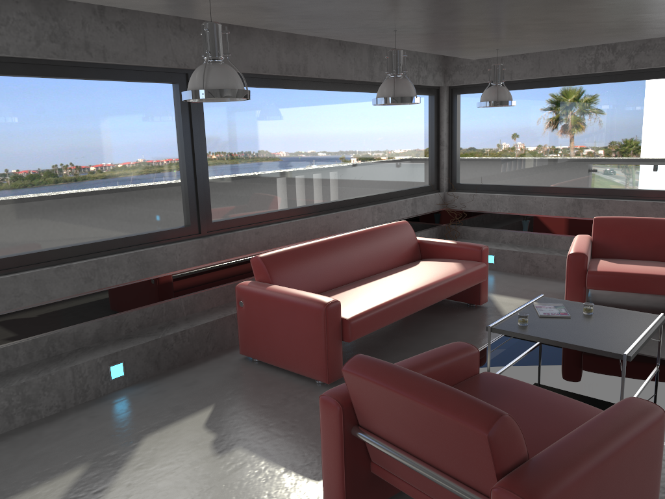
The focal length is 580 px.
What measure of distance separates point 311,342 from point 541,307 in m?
1.90

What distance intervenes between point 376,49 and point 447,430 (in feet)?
18.4

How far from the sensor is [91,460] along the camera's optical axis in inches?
136

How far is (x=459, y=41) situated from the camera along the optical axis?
519 centimetres

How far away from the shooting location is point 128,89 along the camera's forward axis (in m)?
4.72

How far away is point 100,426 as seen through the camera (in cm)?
386

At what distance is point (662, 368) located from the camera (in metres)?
4.46

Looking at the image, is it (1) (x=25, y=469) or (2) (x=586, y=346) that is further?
(2) (x=586, y=346)

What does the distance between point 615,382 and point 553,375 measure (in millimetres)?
429

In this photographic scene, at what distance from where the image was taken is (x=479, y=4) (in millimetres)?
3682

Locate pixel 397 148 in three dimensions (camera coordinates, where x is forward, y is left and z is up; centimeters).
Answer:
(765, -86, 134)

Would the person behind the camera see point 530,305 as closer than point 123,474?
No

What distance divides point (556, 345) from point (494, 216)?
13.8 feet

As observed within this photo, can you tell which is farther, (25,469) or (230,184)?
(230,184)

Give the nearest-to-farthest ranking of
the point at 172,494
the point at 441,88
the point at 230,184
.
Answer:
the point at 172,494 < the point at 230,184 < the point at 441,88

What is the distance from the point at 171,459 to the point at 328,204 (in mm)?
3785

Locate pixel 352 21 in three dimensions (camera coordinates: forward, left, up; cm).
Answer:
(410, -14, 162)

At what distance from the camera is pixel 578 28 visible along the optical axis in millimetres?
4748

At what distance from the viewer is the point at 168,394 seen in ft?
14.1

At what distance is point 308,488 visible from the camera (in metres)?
3.10

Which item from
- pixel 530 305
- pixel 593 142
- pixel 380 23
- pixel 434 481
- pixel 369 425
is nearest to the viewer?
pixel 434 481

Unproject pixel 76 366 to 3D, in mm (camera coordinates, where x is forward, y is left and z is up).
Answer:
(4150, 1841, -840)

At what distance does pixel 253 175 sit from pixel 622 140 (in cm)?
444
